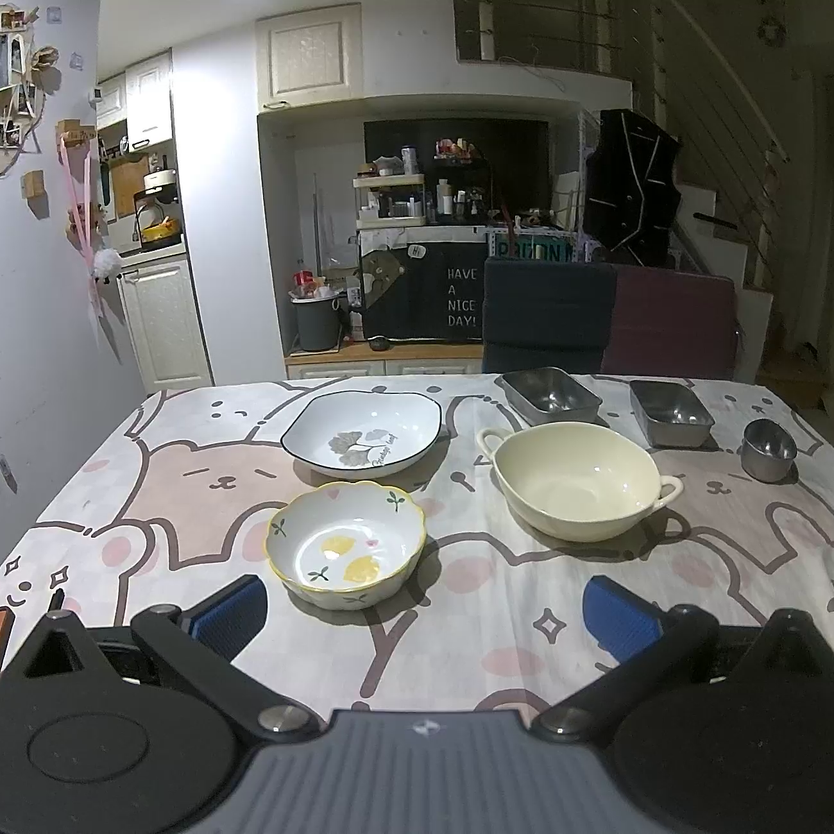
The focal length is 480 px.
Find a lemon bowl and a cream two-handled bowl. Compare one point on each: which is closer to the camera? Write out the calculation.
Lemon bowl: pixel (346, 545), depth: about 46.6 cm
Cream two-handled bowl: pixel (577, 482), depth: about 55.0 cm
Depths: 46.6 < 55.0
Closer to the camera: lemon bowl
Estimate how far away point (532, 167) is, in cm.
214.6
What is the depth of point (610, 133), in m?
1.63
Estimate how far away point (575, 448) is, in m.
0.55
